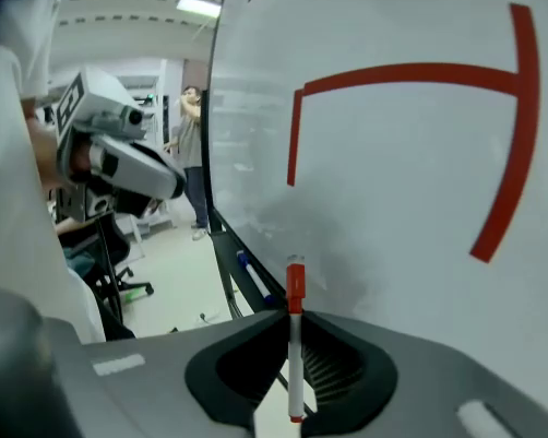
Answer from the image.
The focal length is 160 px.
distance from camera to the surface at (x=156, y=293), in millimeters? 1032 millimeters
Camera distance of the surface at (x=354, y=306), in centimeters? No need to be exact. 11 centimeters
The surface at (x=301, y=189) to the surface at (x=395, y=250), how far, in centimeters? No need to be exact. 9 centimeters
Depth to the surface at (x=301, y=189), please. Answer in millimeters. 136 millimeters
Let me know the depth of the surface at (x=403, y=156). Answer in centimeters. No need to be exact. 6 centimeters
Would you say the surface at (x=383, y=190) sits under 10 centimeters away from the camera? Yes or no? yes
